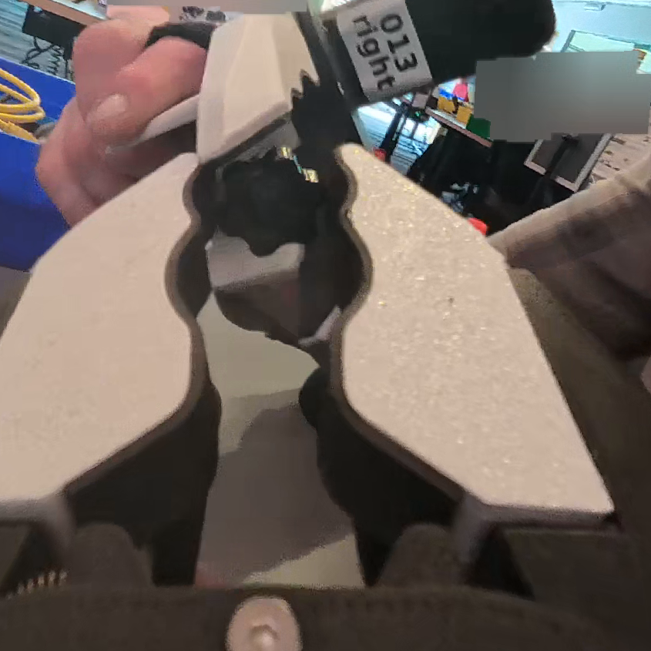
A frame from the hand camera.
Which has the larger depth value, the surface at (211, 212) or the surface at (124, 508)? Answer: surface at (211, 212)
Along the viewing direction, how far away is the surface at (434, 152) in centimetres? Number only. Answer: 447.7
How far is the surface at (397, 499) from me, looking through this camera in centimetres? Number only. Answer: 7.4
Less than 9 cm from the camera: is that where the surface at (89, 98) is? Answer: no
